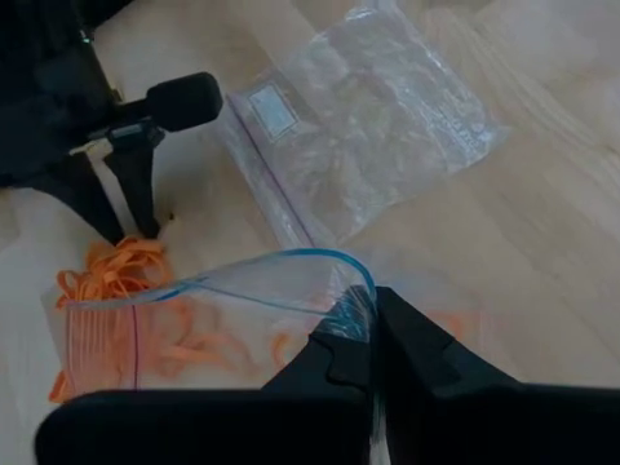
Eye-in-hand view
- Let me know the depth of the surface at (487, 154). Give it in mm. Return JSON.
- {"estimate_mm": 269}
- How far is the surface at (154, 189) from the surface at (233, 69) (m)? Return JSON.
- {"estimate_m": 0.121}
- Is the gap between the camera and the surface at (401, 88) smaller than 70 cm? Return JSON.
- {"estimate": true}
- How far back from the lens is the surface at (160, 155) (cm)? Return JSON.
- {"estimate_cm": 34.6}
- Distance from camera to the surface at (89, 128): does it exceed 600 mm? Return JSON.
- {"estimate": false}
